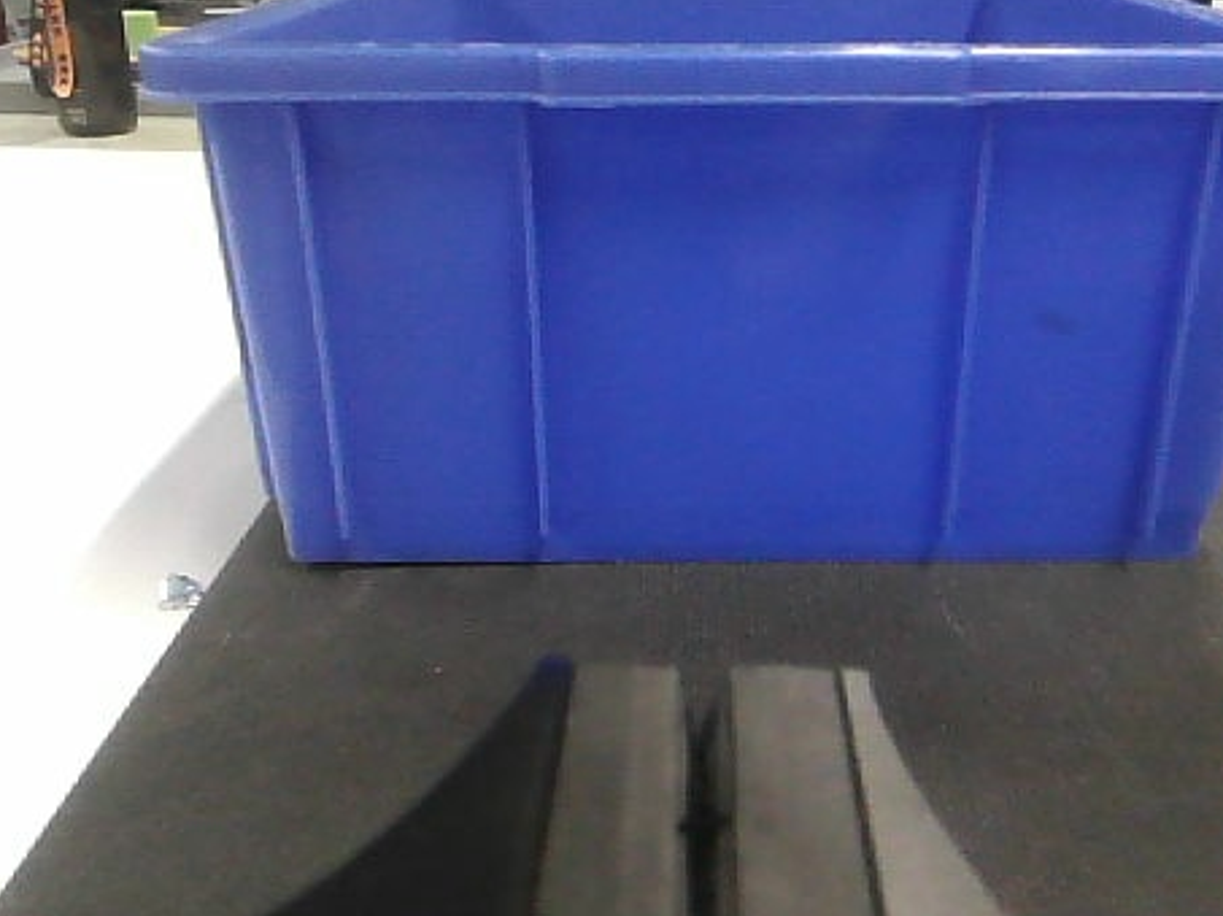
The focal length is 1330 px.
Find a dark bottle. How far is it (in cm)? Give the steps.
Position in the image: (76, 4)
Opposite edges: (27, 20), (123, 6)
Size in the image = sqrt((123 - 27)**2 + (20 - 6)**2) = 97 px
Physical size ~ 8.9 cm
Depth = focal length * physical size / size in the image = 1330 * 8.9 / 97 = 122.0 cm
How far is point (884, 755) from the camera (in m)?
0.106
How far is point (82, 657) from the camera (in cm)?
43.5
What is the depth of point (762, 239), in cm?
40.2
